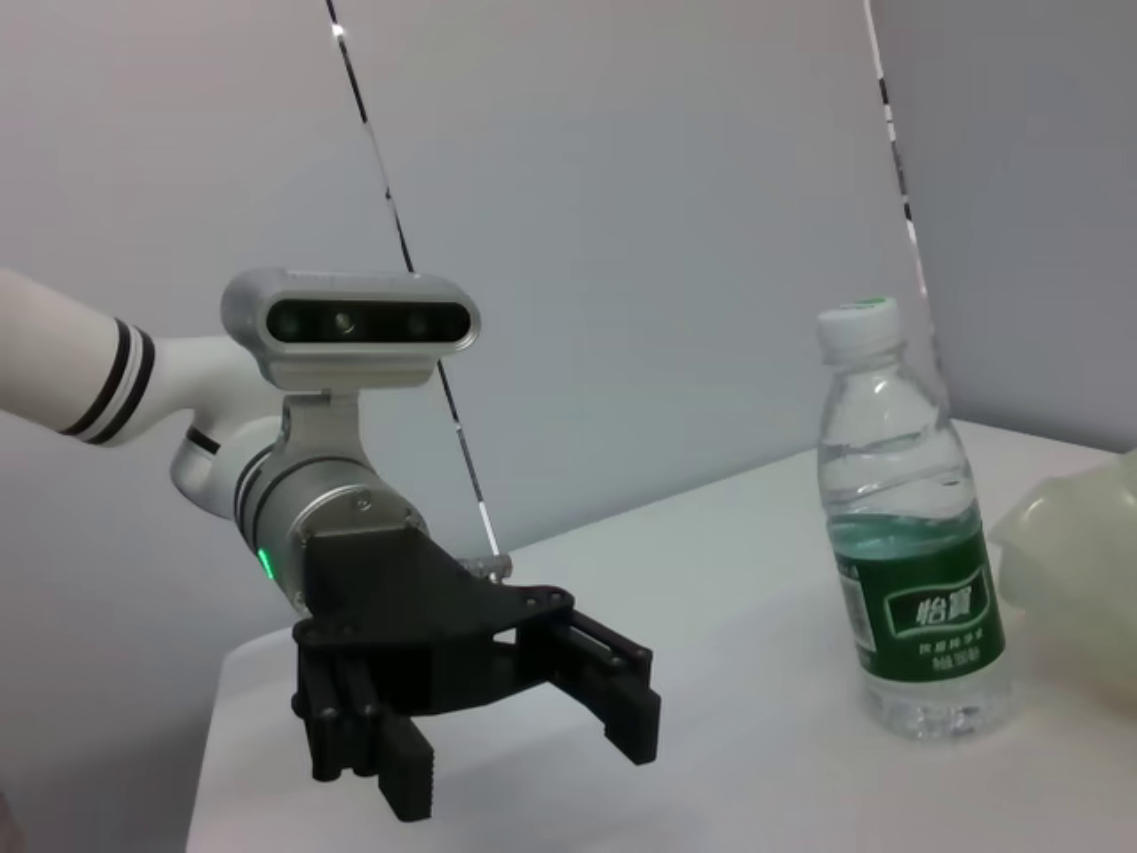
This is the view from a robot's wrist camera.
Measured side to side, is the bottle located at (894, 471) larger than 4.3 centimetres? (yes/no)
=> Yes
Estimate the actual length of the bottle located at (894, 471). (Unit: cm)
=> 17.9 centimetres
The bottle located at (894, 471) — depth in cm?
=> 42.0 centimetres
